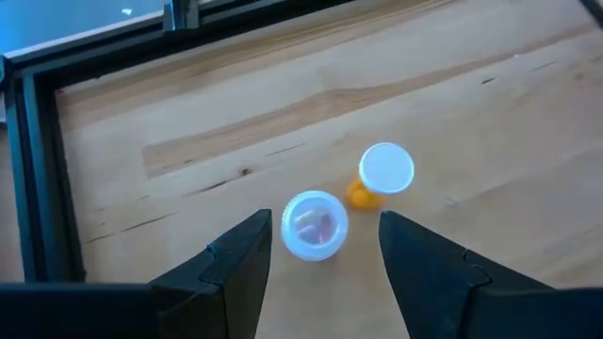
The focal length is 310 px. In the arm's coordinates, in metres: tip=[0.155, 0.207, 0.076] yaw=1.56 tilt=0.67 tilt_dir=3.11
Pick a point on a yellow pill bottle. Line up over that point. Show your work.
Yellow pill bottle: at (386, 165)
Spot straight below the gripper: (321, 242)
Offset right in the picture: about 0.031 m
Offset up in the picture: about 0.033 m
Picture right, in the arm's axes = (cos(yaw), sin(yaw)) = (cos(1.56), sin(1.56)) = (0.011, 1.000)
Picture up, in the arm's axes = (-sin(yaw), cos(yaw)) = (-1.000, 0.011)
Move = offset right * picture right + offset up * picture up = 0.031 * (0.011, 1.000) + 0.033 * (-1.000, 0.011) = (-0.033, 0.031) m
New position = tip + move = (0.155, 0.207) + (-0.033, 0.031) = (0.122, 0.238) m
Distance to move = sqrt((-0.033)^2 + 0.031^2) = 0.045 m
Already lined up (within 0.02 m)? 0.045 >= 0.02, so no
